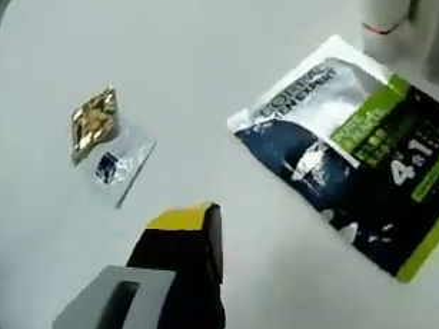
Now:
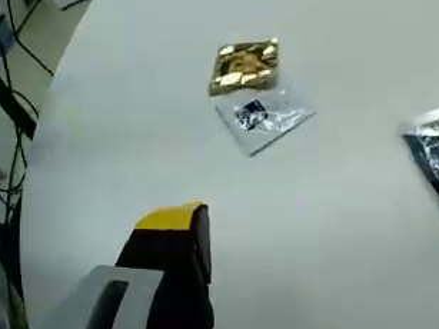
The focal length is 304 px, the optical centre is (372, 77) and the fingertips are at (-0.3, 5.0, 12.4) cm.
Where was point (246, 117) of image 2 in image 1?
[103, 172]
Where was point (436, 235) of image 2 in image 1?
[299, 223]
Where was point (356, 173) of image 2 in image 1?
[203, 188]
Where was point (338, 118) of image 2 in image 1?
[177, 139]
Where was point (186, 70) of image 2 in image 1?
[53, 149]
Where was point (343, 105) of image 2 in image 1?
[178, 124]
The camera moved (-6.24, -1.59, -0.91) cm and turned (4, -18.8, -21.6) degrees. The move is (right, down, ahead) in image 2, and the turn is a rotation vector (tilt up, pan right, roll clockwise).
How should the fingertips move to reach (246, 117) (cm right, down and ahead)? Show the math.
Same point in image 1: (103, 172)
Lens distortion: too large to triangulate
Estimated depth ≈ 22.4 cm
Right of the camera ≈ -10.0 cm
Down from the camera ≈ 3.2 cm
Offset = (right, down, depth) - fingertips = (-10.0, 3.2, 22.4) - (-0.3, 5.0, 12.4) = (-9.7, -1.8, 10.0) cm
Between the fingers? no
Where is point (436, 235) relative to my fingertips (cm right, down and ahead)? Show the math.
Same point in image 1: (299, 223)
Lens distortion: too large to triangulate
Estimated depth ≈ 17.3 cm
Right of the camera ≈ 4.1 cm
Down from the camera ≈ 10.1 cm
Offset = (right, down, depth) - fingertips = (4.1, 10.1, 17.3) - (-0.3, 5.0, 12.4) = (4.4, 5.1, 4.9) cm
Between the fingers? no
